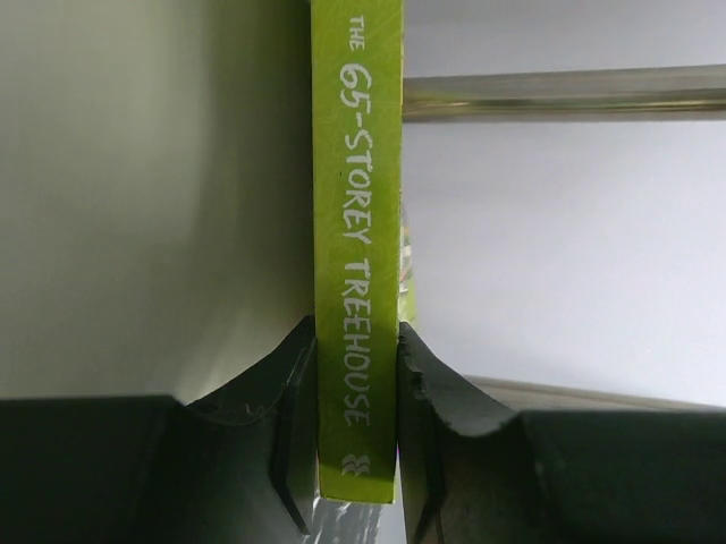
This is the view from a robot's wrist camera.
(1) Could you estimate how far point (380,220) is from the camera? Measure in millimetres.
Solution: around 115 mm
(2) Distance to point (512,317) exceeds distance to point (280,243) by how much? Measure in millimetres.
Solution: around 358 mm
(3) How far do you reckon point (72,375) is from point (355,417)? Measure in millimetres.
Solution: around 68 mm
(4) Could you check if point (355,417) is closer to the camera than 50 mm? Yes or no?
Solution: no
(5) Compute the depth of point (494,179) in camera coordinates. Measure in millimetres.
Solution: around 396 mm
(6) Depth-wise, which is further back, point (632,206) or point (72,375)?
Solution: point (632,206)
(7) Q: distance between point (380,220) and point (632,206)? Measure in millimetres.
Solution: around 351 mm
